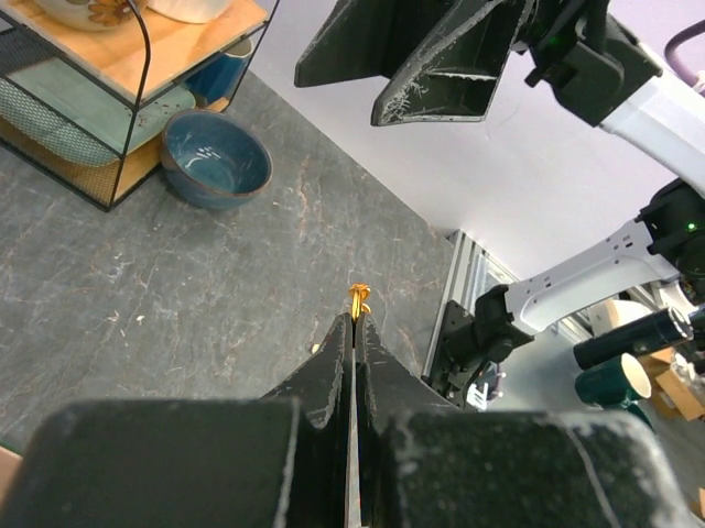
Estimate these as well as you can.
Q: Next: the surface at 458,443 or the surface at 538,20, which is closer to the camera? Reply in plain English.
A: The surface at 458,443 is the nearer one.
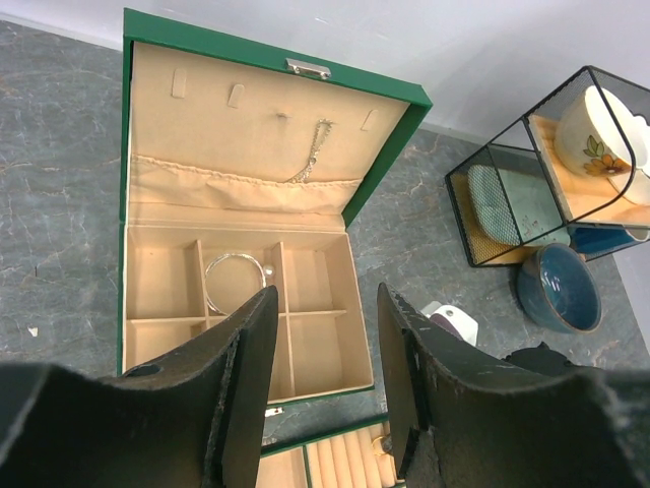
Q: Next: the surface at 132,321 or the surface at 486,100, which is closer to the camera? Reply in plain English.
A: The surface at 132,321 is the nearer one.
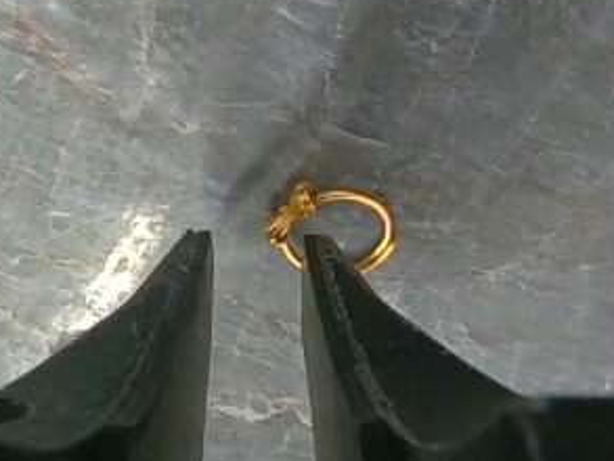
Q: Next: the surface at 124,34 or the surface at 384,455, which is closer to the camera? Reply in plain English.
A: The surface at 384,455 is the nearer one.
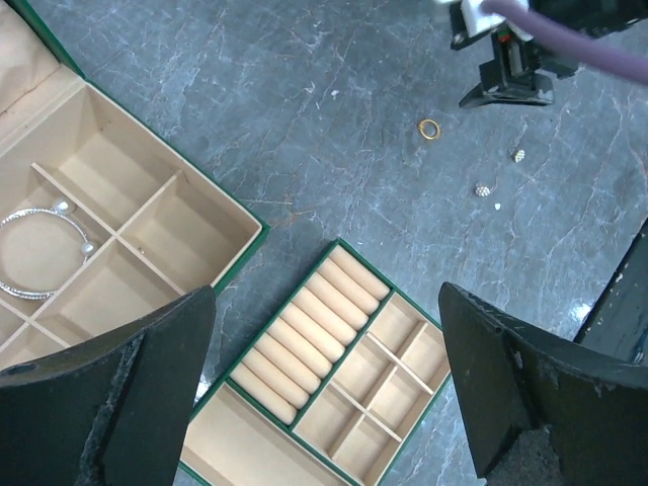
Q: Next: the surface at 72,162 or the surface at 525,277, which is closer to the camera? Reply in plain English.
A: The surface at 72,162 is the nearer one.
